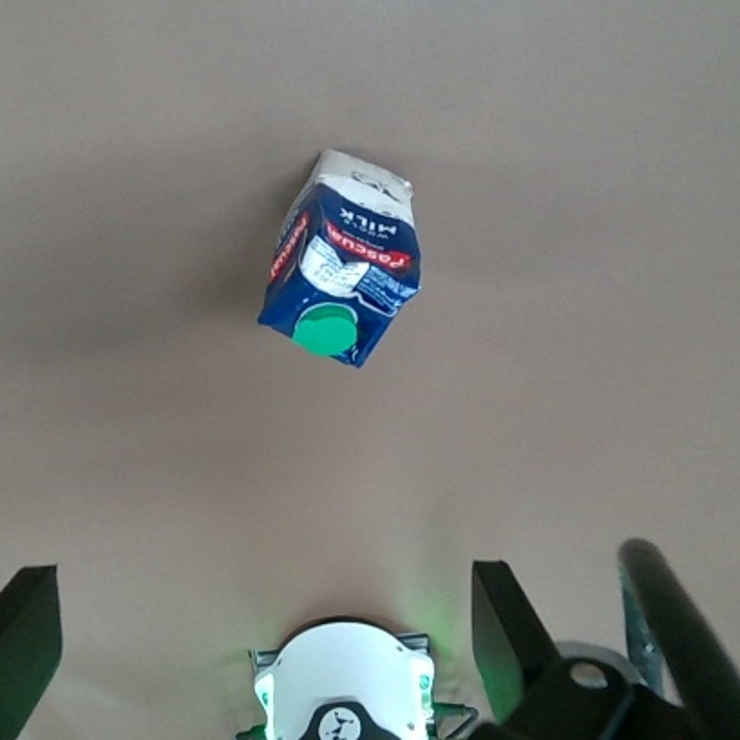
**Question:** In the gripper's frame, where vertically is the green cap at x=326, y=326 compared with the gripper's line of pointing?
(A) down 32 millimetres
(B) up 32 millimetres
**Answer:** B

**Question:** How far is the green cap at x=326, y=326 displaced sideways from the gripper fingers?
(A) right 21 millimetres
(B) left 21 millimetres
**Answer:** A

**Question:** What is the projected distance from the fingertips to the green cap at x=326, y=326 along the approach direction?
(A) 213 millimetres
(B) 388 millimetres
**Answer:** A

